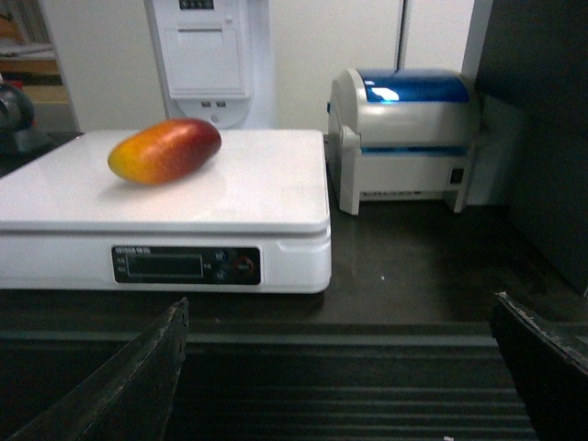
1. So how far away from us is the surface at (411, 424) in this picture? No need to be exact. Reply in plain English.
In camera coordinates, the surface at (411, 424) has a depth of 16 in.
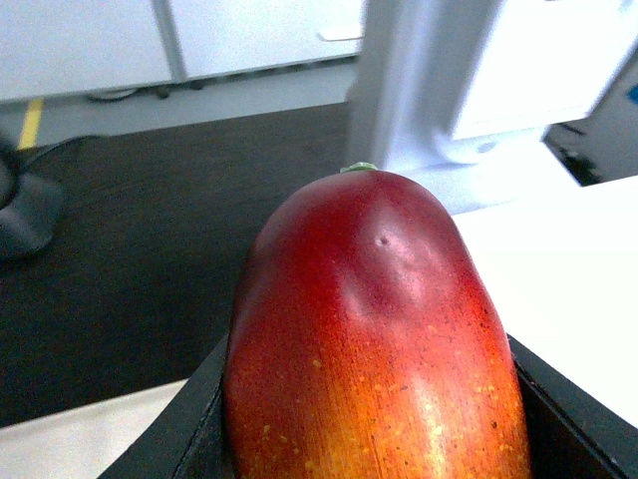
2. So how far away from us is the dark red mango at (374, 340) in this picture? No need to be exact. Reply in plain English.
In camera coordinates, the dark red mango at (374, 340) has a depth of 3 in.
